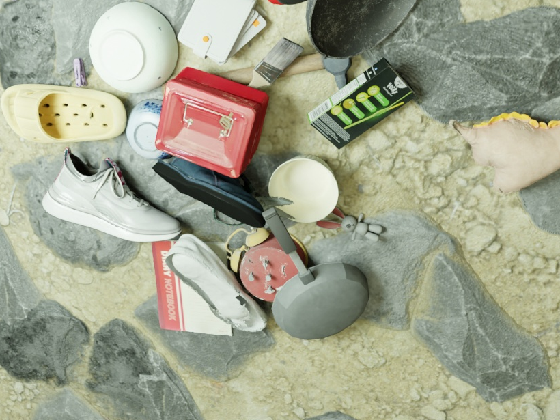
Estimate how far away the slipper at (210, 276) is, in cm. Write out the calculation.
Opposite edges: (175, 241), (262, 330)
Physical span across the view ≈ 23.0 cm
Span in pixels = √((262 − 175)² + (330 − 241)²) = 124 px
Focal length ≈ 630 px
Distance = focal length × physical span / span in pixels = 630 × 23.0 / 124 = 116.9 cm
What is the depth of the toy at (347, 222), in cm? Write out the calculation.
Opposite edges: (319, 220), (378, 240)
Physical span across the view ≈ 10.8 cm
Span in pixels = √((378 − 319)² + (240 − 220)²) = 62 px
Distance = focal length × physical span / span in pixels = 630 × 10.8 / 62 = 109.7 cm
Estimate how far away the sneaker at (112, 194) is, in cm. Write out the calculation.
Opposite edges: (48, 188), (180, 230)
Physical span across the view ≈ 25.5 cm
Span in pixels = √((180 − 48)² + (230 − 188)²) = 139 px
Distance = focal length × physical span / span in pixels = 630 × 25.5 / 139 = 115.6 cm
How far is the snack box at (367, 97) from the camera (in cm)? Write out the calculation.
Opposite edges: (319, 132), (399, 75)
Physical span across the view ≈ 15.5 cm
Span in pixels = √((399 − 319)² + (132 − 75)²) = 98 px
Distance = focal length × physical span / span in pixels = 630 × 15.5 / 98 = 99.6 cm
